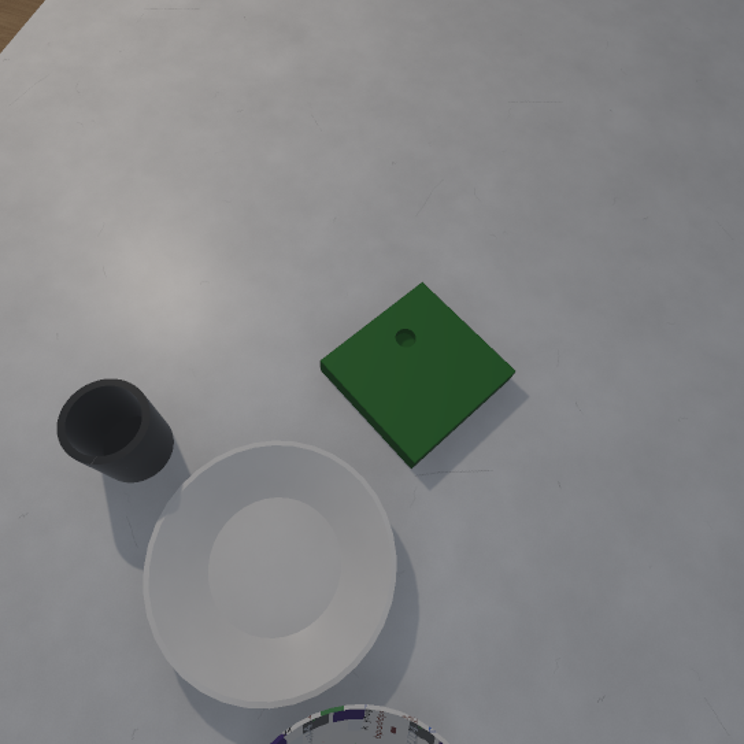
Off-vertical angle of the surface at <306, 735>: 39 degrees
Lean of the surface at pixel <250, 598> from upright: 90 degrees
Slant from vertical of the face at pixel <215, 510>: 58 degrees
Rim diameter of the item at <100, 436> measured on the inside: 4 cm
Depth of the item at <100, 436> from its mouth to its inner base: 5 cm
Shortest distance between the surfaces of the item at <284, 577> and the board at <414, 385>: 3 cm
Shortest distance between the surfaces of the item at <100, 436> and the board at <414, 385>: 11 cm
